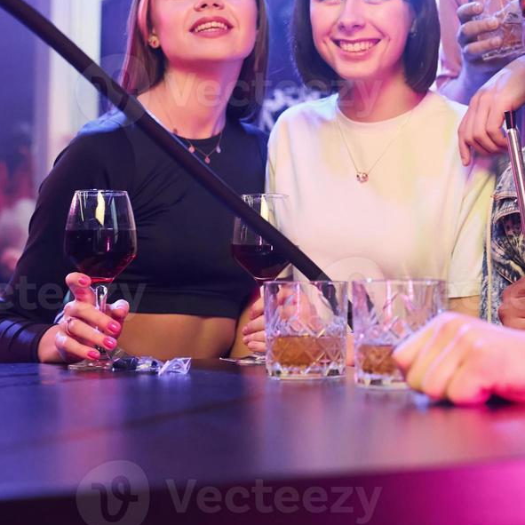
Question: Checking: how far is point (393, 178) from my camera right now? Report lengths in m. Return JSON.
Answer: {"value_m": 2.084}

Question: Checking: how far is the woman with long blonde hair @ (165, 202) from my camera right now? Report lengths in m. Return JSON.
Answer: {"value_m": 2.109}

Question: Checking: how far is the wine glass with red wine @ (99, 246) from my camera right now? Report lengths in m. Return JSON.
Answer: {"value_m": 1.541}

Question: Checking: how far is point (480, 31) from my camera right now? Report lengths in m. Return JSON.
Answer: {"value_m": 2.283}

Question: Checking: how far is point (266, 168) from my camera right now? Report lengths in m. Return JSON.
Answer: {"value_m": 2.210}

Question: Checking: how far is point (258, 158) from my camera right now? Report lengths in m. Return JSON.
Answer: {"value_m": 2.238}

